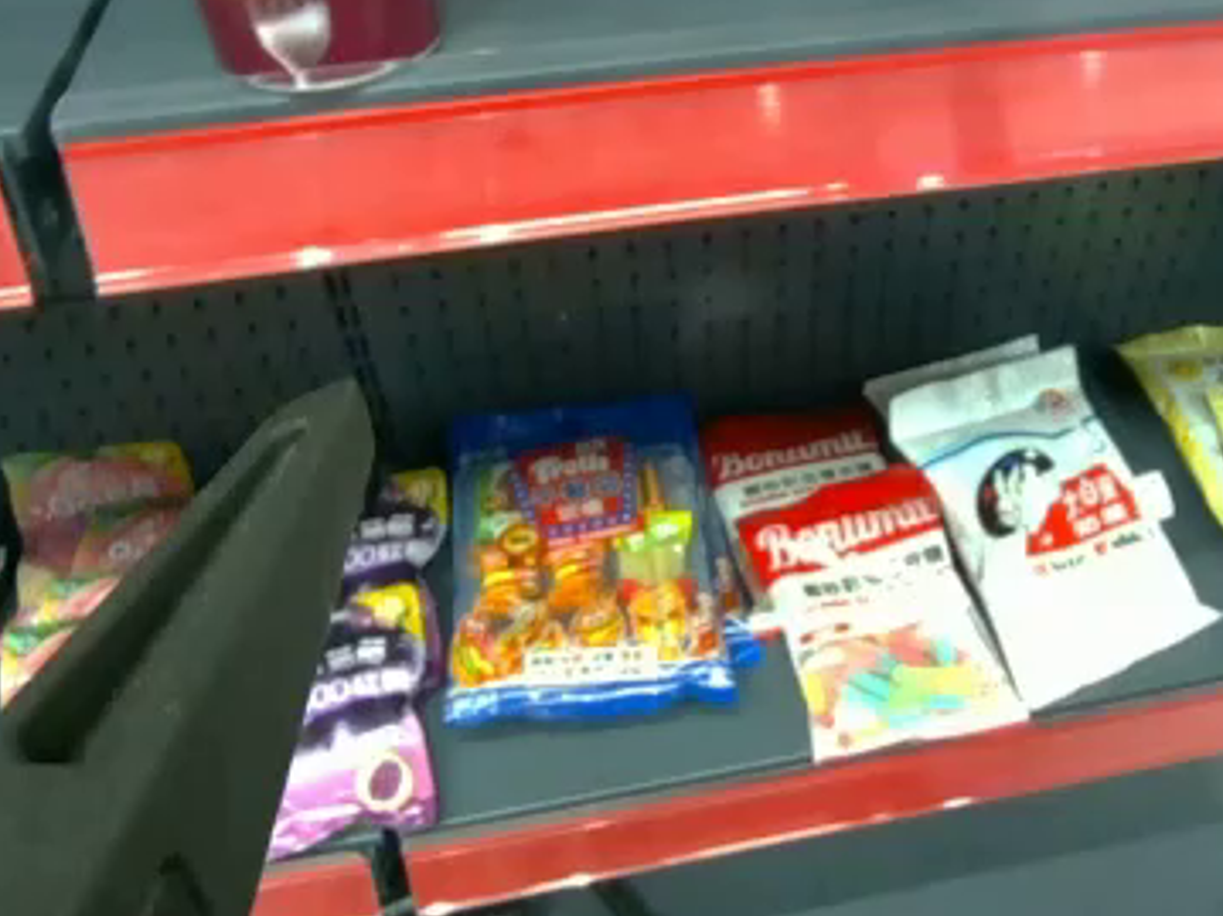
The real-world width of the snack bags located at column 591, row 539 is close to 163 mm.
